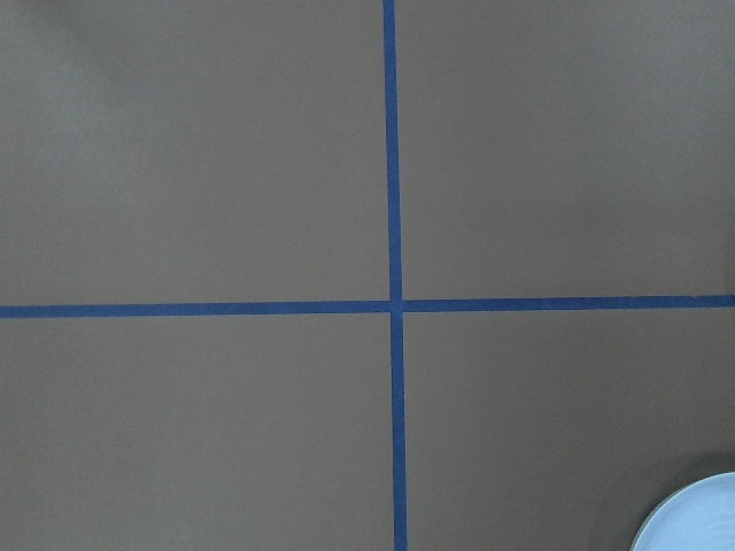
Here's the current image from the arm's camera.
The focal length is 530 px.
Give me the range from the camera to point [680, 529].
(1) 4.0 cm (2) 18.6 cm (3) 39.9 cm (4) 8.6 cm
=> (3)
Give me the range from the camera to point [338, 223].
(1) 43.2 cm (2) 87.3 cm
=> (1)
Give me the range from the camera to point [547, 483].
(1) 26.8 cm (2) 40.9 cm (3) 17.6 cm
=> (2)
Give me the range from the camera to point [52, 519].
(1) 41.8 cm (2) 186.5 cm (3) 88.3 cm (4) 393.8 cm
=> (1)
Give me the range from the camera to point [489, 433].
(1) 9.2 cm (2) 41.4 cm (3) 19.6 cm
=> (2)
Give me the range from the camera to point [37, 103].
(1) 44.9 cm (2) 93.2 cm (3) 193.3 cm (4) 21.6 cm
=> (1)
